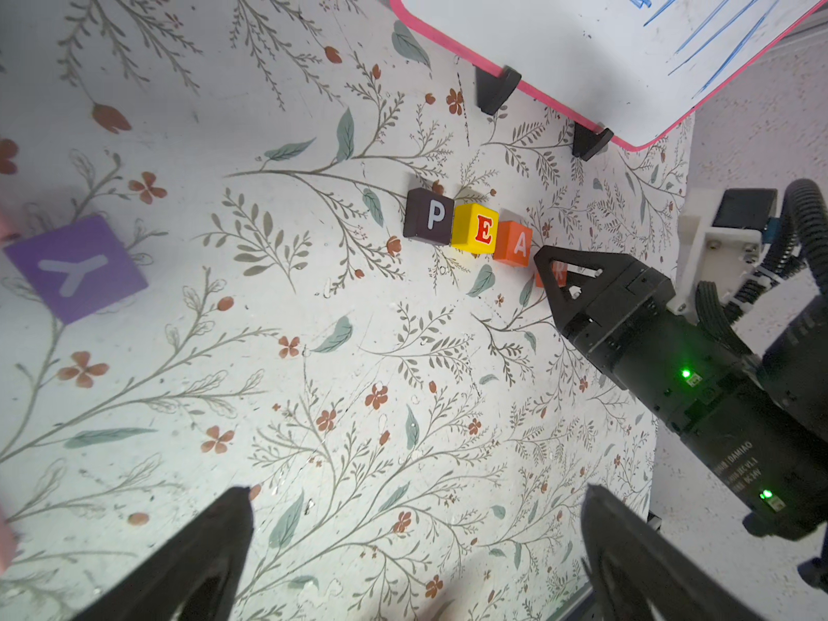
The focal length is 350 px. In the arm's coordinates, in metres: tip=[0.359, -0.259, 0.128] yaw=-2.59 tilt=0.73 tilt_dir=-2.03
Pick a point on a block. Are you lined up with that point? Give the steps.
Block: at (430, 208)
Going straight down, the gripper lands at: (286, 382)
Error right in the image ~ 0.090 m
Error up in the image ~ 0.096 m
Image right, in the arm's axes = (cos(yaw), sin(yaw)) = (cos(-2.59), sin(-2.59)) = (-0.852, -0.524)
Image up, in the arm's axes = (-sin(yaw), cos(yaw)) = (0.524, -0.852)
Move = error right * image right + error up * image up = 0.090 * (-0.852, -0.524) + 0.096 * (0.524, -0.852) = (-0.026, -0.129) m
Target = tip + move = (0.359, -0.259) + (-0.026, -0.129) = (0.333, -0.388) m
Distance to move = sqrt((-0.026)**2 + (-0.129)**2) = 0.132 m
Lined up (within 0.02 m)? 0.132 >= 0.02, so no
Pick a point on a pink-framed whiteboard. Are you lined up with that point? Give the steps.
Pink-framed whiteboard: at (623, 63)
Going straight down, the gripper lands at: (286, 382)
Error right in the image ~ 0.240 m
Error up in the image ~ 0.207 m
Image right, in the arm's axes = (cos(yaw), sin(yaw)) = (cos(-2.59), sin(-2.59)) = (-0.852, -0.524)
Image up, in the arm's axes = (-sin(yaw), cos(yaw)) = (0.524, -0.852)
Move = error right * image right + error up * image up = 0.240 * (-0.852, -0.524) + 0.207 * (0.524, -0.852) = (-0.096, -0.302) m
Target = tip + move = (0.359, -0.259) + (-0.096, -0.302) = (0.263, -0.561) m
Distance to move = sqrt((-0.096)**2 + (-0.302)**2) = 0.317 m
Lined up (within 0.02 m)? 0.317 >= 0.02, so no
